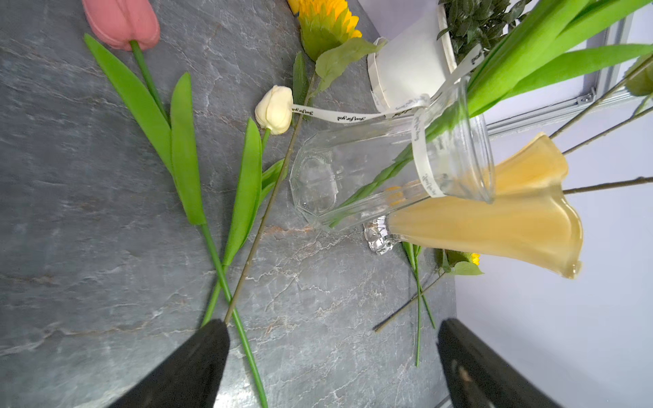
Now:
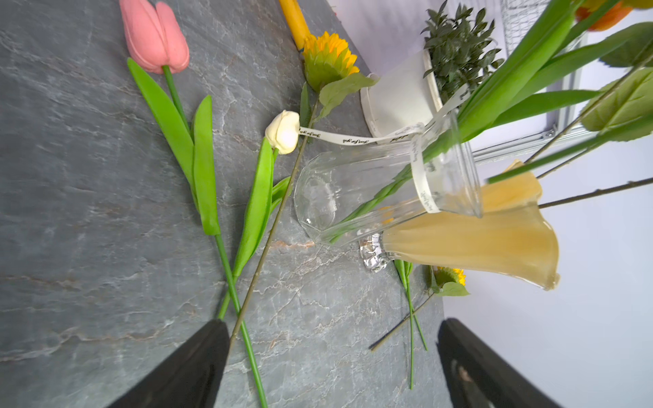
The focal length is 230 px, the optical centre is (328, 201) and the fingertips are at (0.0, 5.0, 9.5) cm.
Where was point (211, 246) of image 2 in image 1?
[199, 235]
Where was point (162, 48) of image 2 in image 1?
[124, 20]
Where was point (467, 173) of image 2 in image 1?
[475, 153]
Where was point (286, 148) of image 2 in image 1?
[279, 127]
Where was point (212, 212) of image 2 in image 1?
[195, 201]
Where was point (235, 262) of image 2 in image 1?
[225, 251]
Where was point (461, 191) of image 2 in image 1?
[468, 175]
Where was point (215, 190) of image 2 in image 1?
[199, 177]
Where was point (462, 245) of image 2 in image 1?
[472, 230]
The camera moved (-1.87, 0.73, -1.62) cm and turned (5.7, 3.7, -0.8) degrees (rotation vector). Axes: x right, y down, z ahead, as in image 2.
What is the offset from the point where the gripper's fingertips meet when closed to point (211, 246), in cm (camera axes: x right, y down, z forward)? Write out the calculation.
Same point in image 1: (199, 235)
Lens distortion: small
With the camera's turn undone = (199, 235) rotated by (-5.7, -3.7, 0.8) degrees = (175, 259)
Shift in x = 175 − 211 = -36 px
Pixels from centre = 175 − 328 = -153 px
Depth = (focal length × move right − pixels from centre × move ahead) / shift = (230 × (-1.87) − (-153) × (-1.62)) / (-36) = (-430.1 − 247.86) / (-36) = -677.96 / (-36) = 18.8 cm
Right of the camera ≈ -9.7 cm
Down from the camera ≈ 3.5 cm
Offset = (right, down, depth) − fingertips = (-9.7, 3.5, 18.8) − (0.0, 5.0, 9.5) = (-9.7, -1.5, 9.3) cm
Between the fingers? no
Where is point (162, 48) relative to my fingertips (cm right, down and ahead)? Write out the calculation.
Same point in image 1: (124, 20)
Lens distortion: small
With the camera's turn undone = (124, 20) rotated by (-5.7, -3.7, 0.8) degrees = (115, 43)
Shift in x = 115 − 162 = -47 px
Pixels from centre = 115 − 328 = -213 px
Depth = (focal length × move right − pixels from centre × move ahead) / shift = (230 × (-1.87) − (-213) × (-1.62)) / (-47) = (-430.1 − 345.06) / (-47) = -775.16 / (-47) = 16.5 cm
Right of the camera ≈ -12.0 cm
Down from the camera ≈ -10.3 cm
Offset = (right, down, depth) − fingertips = (-12.0, -10.3, 16.5) − (0.0, 5.0, 9.5) = (-12.0, -15.3, 7.0) cm
Between the fingers? no
